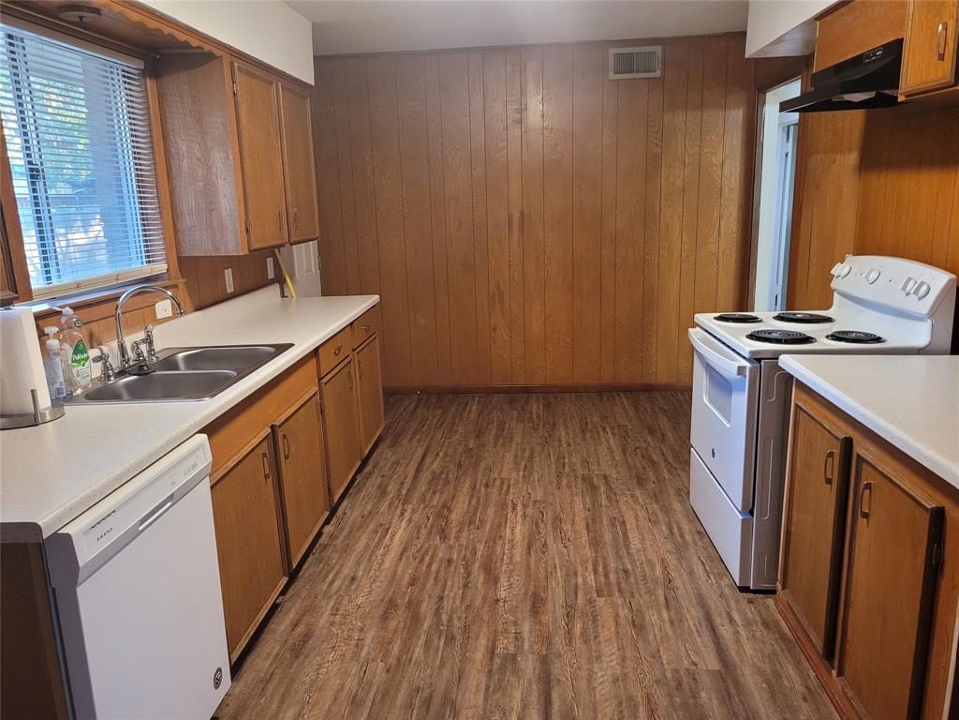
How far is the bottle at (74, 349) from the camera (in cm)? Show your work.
Edges: (67, 306), (80, 392)
Real size ≈ 27.7 cm
Size in pixels = √((80 - 67)² + (392 - 306)²) = 87 px
Focal length ≈ 720 px
Distance = focal length × real size / size in pixels = 720 × 27.7 / 87 = 229.2 cm
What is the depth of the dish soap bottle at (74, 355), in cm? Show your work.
Edges: (67, 306), (80, 392)
Real size ≈ 27.6 cm
Size in pixels = √((80 - 67)² + (392 - 306)²) = 87 px
Distance = focal length × real size / size in pixels = 720 × 27.6 / 87 = 228.4 cm
